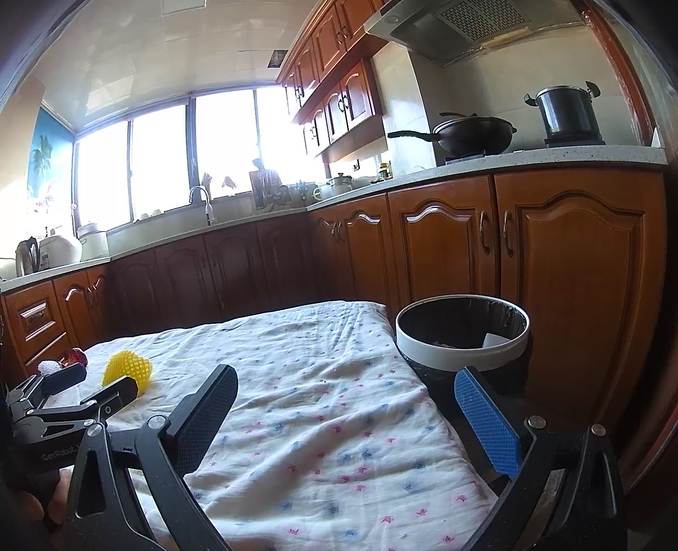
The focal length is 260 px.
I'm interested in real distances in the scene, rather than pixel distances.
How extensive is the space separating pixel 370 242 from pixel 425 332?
75.8cm

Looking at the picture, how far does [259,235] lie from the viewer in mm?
1626

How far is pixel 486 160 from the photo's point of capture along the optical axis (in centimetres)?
50.4

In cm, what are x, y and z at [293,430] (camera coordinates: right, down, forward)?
(-5.1, 13.8, 22.9)

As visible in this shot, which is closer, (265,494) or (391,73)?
(265,494)

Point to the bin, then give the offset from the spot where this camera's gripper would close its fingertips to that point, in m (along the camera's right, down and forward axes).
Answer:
(462, 339), offset (0.215, 0.052, 0.308)

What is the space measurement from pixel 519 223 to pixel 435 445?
558mm

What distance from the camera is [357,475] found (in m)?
0.17

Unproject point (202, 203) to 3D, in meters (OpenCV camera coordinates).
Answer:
(-1.205, -0.745, 1.901)

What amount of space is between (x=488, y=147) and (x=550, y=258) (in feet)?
1.64

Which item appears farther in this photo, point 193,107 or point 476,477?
point 193,107

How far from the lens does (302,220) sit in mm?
1731

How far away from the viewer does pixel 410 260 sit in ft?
3.03

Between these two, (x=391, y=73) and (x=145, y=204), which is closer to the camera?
(x=391, y=73)

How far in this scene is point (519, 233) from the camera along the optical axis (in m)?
0.52

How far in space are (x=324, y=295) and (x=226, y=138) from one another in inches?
69.60

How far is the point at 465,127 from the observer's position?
27.77 inches

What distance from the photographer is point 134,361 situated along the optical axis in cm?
31.1
